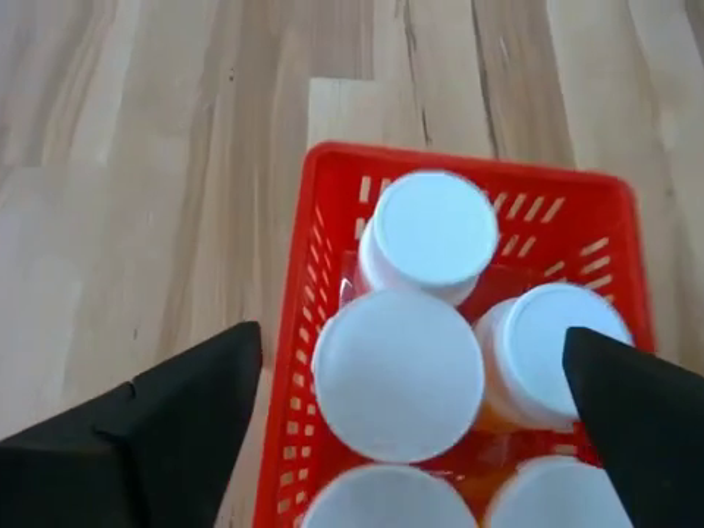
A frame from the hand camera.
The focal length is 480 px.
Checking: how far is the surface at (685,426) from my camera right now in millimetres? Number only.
69

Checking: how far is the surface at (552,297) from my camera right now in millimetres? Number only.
126

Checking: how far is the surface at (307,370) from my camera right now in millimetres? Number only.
146

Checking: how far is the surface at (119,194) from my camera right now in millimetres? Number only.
212

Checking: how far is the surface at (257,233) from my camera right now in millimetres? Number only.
208

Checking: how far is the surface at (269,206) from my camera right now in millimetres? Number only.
213

